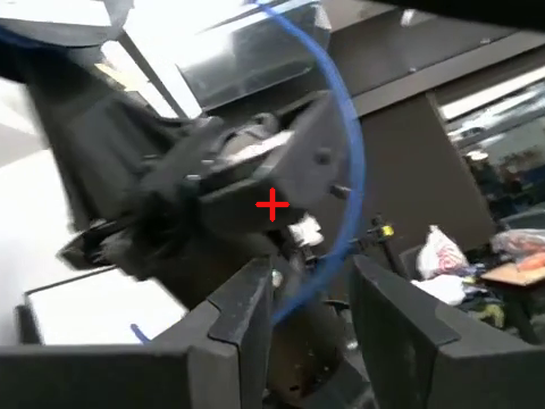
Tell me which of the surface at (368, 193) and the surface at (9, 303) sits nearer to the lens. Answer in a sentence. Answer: That would be the surface at (9, 303).
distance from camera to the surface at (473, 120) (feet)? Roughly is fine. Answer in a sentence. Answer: I'd say 11 feet.
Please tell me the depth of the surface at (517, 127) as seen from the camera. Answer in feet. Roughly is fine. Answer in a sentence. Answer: It's 11 feet away.
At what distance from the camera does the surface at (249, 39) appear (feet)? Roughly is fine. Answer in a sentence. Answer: It's 10 feet away.
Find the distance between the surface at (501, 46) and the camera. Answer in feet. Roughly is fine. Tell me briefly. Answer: 11 feet from the camera.
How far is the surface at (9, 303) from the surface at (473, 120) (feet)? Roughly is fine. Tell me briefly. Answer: Looks like 13 feet.
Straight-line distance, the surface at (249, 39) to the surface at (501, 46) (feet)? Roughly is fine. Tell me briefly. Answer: Around 7 feet.
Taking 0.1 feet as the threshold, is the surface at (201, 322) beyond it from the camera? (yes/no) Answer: yes
